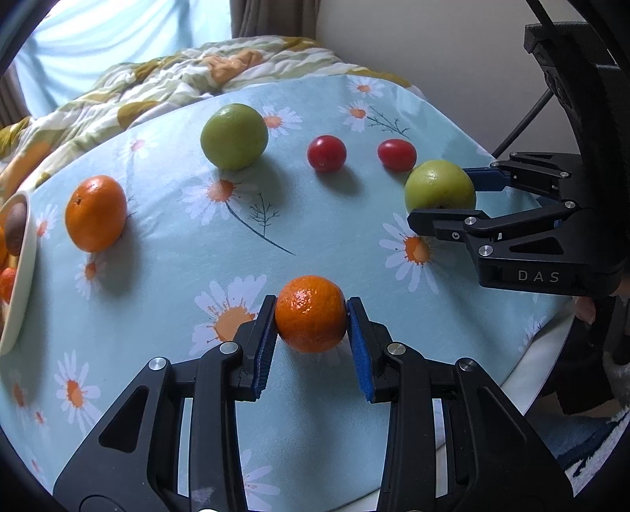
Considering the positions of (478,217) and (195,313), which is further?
(195,313)

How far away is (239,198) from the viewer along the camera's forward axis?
173 millimetres

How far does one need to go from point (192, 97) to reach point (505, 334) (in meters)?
0.678

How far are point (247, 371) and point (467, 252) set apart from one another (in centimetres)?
18.5

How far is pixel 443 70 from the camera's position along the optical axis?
53.2 centimetres

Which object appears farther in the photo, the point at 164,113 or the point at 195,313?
the point at 164,113

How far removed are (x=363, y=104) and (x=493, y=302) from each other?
0.836ft

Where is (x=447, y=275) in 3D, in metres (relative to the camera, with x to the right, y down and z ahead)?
(0.101, 0.026, 0.161)

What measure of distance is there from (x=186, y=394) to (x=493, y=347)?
196mm

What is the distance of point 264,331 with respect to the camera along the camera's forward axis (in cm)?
8.6

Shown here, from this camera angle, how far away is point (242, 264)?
15.0 cm

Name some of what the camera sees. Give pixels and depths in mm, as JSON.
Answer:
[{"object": "small round orange mandarin", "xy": [310, 313], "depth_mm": 98}, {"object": "daisy-print blue tablecloth", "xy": [251, 243], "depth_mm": 157}]

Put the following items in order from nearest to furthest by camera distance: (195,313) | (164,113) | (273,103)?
1. (195,313)
2. (273,103)
3. (164,113)

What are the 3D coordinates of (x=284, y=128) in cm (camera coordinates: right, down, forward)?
(-2.8, -10.9, 21.8)

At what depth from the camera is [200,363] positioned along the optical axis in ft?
0.210

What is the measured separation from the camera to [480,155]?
6.92 inches

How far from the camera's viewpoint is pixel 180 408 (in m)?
0.057

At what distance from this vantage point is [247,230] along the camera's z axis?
162mm
